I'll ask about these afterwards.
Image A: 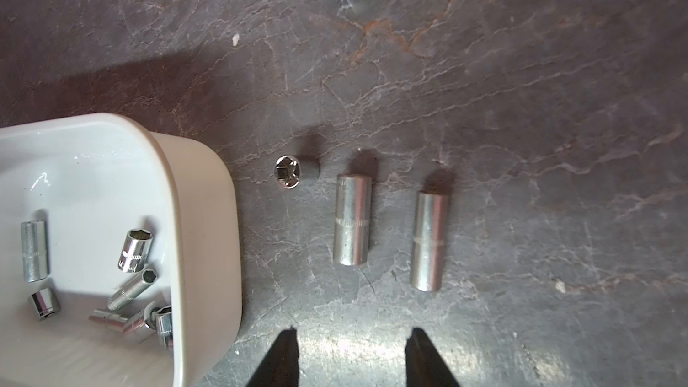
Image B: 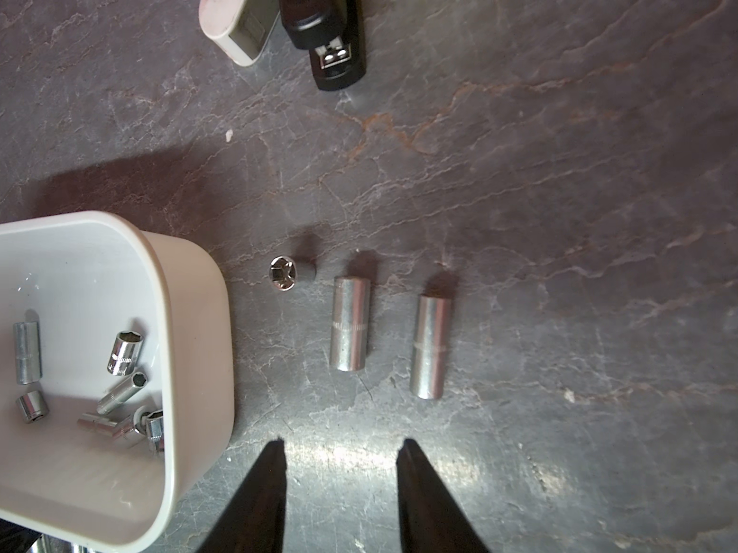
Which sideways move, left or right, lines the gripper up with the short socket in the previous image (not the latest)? left
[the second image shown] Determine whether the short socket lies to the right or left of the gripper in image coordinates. left
